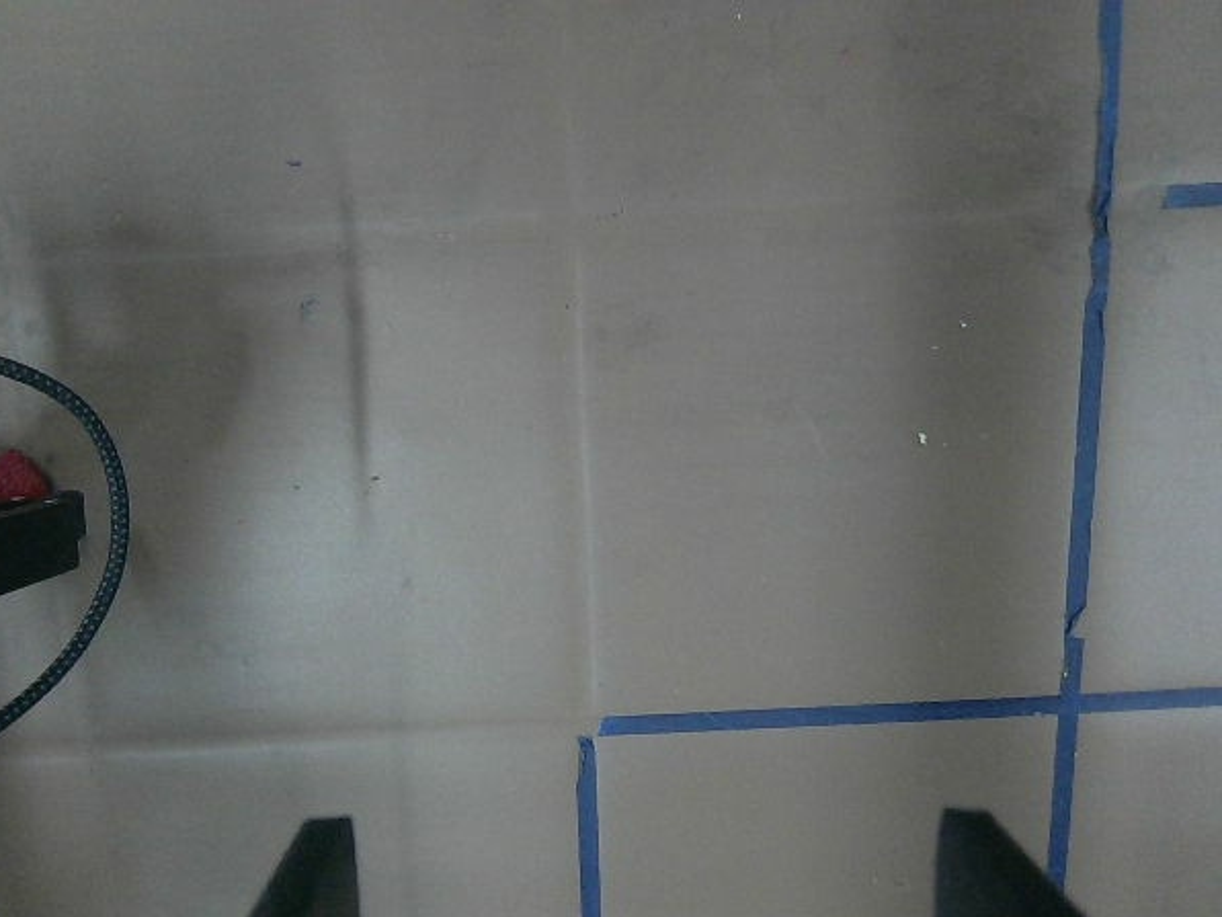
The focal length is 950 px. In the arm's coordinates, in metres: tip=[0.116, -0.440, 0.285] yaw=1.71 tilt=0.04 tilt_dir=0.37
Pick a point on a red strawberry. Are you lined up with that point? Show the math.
Red strawberry: at (13, 476)
Where the gripper would land: (596, 539)
Error right in the picture ≈ -0.256 m
Error up in the picture ≈ 0.035 m
Picture right, in the arm's axes = (cos(yaw), sin(yaw)) = (cos(1.71), sin(1.71)) = (-0.139, 0.990)
Picture up, in the arm's axes = (-sin(yaw), cos(yaw)) = (-0.990, -0.139)
Move = error right × picture right + error up × picture up = -0.256 × (-0.139, 0.990) + 0.035 × (-0.990, -0.139) = (0.001, -0.258) m
New position = tip + move = (0.116, -0.440) + (0.001, -0.258) = (0.117, -0.698) m
Distance to move = √(0.001² + (-0.258)²) = 0.258 m
Lined up (within 0.02 m)? 0.258 ≥ 0.02, so no
